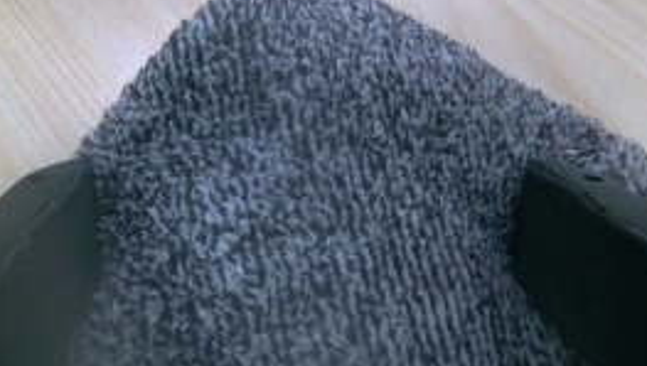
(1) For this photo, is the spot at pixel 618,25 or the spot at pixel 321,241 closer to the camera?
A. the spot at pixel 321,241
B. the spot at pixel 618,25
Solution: A.
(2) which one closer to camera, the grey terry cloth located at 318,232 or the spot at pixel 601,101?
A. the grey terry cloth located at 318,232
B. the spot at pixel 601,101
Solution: A.
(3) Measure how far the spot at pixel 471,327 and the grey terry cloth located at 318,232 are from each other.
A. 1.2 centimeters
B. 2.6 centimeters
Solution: B.
